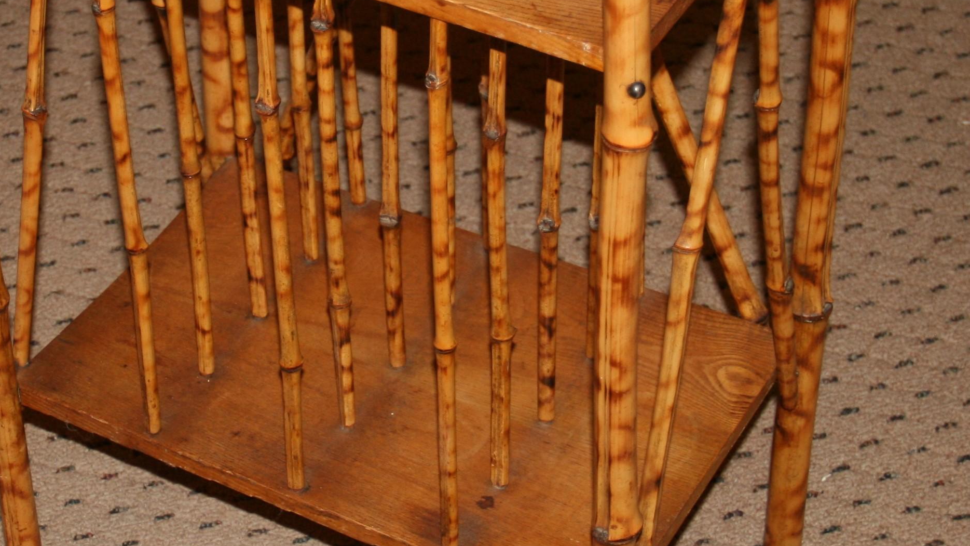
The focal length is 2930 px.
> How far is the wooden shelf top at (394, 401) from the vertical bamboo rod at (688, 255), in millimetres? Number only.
229
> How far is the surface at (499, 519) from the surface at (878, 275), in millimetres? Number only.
392
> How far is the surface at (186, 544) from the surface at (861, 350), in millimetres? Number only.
389
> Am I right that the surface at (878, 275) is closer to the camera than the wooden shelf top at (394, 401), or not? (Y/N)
N
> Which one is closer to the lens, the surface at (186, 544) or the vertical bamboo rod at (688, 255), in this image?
vertical bamboo rod at (688, 255)
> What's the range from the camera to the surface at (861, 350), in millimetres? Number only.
1620
